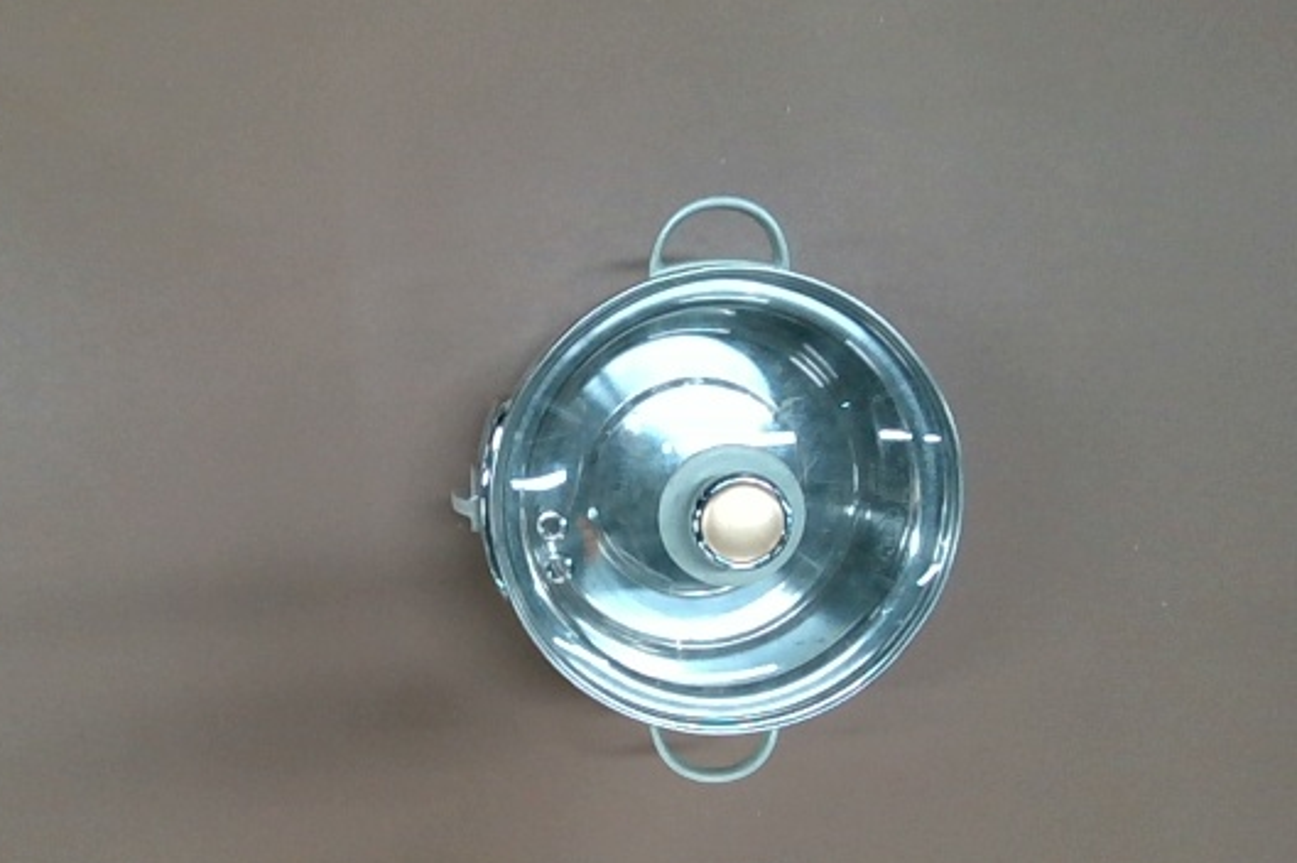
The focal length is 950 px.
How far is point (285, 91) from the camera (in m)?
0.59
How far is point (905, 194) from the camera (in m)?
0.58
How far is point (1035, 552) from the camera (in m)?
0.61
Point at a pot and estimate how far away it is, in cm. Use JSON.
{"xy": [722, 530], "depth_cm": 43.3}
